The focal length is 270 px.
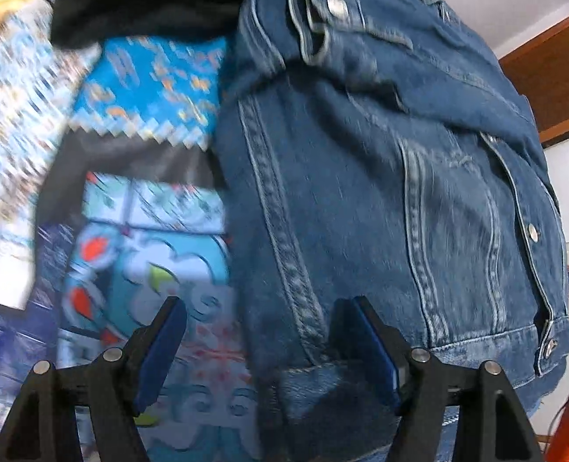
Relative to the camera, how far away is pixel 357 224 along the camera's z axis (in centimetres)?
13.1

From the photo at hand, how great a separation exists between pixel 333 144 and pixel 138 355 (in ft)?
0.450

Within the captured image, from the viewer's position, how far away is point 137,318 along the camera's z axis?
122mm

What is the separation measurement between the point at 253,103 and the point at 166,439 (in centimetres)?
20.5

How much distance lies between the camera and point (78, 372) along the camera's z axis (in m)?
0.056

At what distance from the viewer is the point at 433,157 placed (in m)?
0.147

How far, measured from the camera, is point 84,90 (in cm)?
12.9

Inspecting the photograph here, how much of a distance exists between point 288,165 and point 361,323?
0.291 ft

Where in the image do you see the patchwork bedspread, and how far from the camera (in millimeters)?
[134, 229], 134 millimeters

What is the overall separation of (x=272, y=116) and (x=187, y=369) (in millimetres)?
150

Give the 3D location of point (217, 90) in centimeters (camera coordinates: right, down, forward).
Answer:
(-4.7, -10.1, 17.1)

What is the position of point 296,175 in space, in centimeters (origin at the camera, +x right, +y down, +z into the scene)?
(0.7, -3.0, 14.1)

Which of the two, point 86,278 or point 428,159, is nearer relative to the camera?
point 86,278

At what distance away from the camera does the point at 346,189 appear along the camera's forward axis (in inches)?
5.41

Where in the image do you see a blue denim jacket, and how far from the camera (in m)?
(376, 177), 0.139 m

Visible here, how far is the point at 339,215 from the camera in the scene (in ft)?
0.436

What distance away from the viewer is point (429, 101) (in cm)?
17.3

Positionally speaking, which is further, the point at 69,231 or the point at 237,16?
the point at 237,16

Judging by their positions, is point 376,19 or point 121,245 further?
point 376,19
